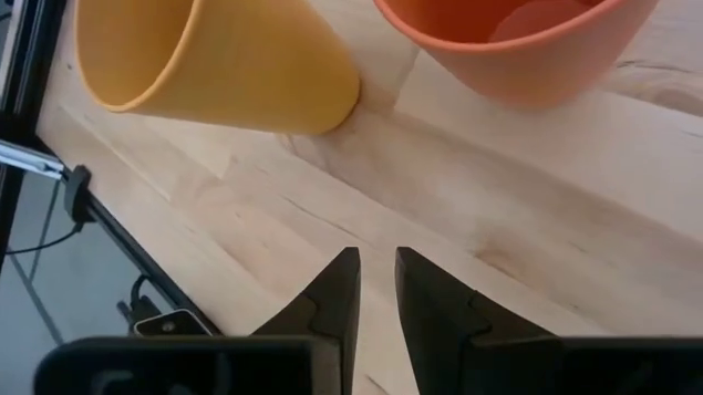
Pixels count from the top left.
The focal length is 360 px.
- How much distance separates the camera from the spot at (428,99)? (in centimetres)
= 19.7
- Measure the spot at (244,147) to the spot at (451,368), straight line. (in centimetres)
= 23.7
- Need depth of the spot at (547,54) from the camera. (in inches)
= 3.4
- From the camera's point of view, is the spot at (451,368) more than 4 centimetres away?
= yep
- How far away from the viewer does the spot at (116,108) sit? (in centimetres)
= 12.6
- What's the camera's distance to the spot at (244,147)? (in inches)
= 10.6
